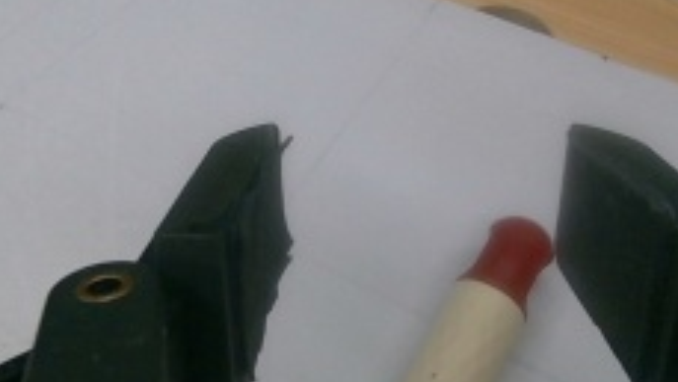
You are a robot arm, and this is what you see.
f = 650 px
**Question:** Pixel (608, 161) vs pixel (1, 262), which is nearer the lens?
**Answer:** Pixel (608, 161)

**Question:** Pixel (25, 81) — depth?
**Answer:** 26.2cm

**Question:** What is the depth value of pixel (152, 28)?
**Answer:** 28.2cm

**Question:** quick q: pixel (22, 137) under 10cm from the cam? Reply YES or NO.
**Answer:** NO

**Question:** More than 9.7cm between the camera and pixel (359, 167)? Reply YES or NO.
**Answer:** YES

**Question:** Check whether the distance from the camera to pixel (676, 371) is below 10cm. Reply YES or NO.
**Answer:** YES

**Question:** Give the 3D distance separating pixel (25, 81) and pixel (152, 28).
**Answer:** 5.6cm

